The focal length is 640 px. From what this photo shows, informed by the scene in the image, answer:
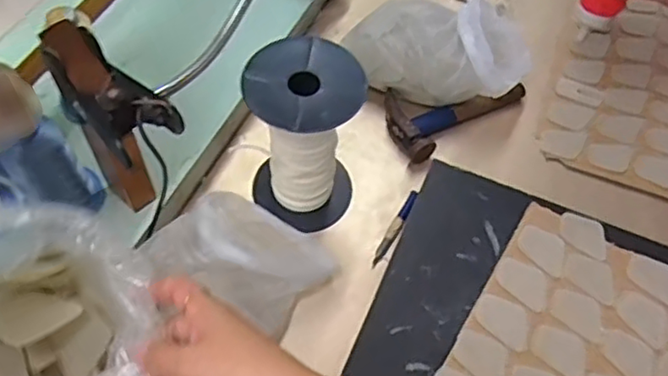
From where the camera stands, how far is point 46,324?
41.5 centimetres

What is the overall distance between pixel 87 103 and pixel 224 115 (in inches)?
7.98

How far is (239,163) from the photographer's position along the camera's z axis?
649mm

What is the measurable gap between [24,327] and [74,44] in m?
0.192

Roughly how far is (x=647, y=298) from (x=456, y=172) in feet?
0.675

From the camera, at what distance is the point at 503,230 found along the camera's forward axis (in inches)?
23.70

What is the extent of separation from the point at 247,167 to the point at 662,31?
520mm

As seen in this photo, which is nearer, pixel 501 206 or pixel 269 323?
pixel 269 323

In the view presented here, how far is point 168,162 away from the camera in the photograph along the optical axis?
24.05 inches

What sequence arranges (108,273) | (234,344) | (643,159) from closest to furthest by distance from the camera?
(234,344) < (108,273) < (643,159)

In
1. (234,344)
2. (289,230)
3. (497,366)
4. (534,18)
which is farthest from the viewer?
(534,18)

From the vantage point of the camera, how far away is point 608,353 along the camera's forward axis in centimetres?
54.2

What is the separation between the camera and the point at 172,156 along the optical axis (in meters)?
0.611

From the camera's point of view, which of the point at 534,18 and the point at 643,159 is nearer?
the point at 643,159

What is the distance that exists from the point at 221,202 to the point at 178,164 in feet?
0.192

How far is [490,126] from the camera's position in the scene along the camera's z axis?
2.293ft

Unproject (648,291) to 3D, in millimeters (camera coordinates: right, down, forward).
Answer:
(280, 92, 571)

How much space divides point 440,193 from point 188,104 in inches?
10.27

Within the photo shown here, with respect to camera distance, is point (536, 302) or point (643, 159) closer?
point (536, 302)

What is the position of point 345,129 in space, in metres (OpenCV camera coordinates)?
(0.012, -0.061, 0.678)

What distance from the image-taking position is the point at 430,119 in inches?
27.38

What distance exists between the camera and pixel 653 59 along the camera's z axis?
752mm

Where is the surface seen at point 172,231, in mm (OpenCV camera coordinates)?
(-137, 37, 547)
